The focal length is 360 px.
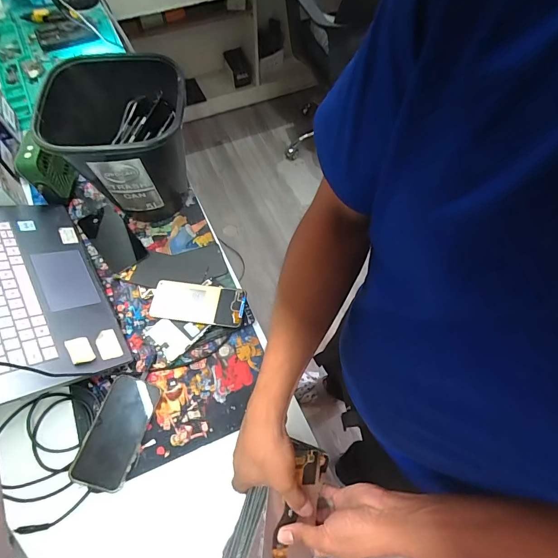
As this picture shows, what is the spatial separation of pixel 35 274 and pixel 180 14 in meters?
1.158

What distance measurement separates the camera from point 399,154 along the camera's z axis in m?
0.240

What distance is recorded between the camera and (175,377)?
569 mm

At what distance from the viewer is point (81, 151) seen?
498 mm

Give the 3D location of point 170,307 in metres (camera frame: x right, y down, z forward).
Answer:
(-0.182, 0.049, 0.602)

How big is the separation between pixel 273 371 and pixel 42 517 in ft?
1.292

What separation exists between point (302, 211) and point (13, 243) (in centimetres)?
146.5

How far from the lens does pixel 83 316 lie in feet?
1.882

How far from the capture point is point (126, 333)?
23.61 inches

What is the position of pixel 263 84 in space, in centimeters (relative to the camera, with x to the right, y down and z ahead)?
(-8.6, -105.1, 197.2)

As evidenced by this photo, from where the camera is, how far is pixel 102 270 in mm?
655

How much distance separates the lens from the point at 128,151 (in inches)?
20.11

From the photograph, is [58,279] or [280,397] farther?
[58,279]

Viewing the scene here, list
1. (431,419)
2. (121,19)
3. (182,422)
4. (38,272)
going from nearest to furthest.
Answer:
(431,419) < (182,422) < (38,272) < (121,19)

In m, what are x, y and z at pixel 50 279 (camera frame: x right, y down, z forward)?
(-0.377, 0.002, 0.594)

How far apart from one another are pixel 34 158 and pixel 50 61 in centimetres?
47.8

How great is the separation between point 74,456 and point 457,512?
50.6 cm

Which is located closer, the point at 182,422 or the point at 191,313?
the point at 182,422

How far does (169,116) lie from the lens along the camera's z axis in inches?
25.48

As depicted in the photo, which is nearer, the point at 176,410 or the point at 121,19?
the point at 176,410

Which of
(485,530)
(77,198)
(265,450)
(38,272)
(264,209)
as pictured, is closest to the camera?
(485,530)

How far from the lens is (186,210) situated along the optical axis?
72.9 cm

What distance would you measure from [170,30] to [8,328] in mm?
1467
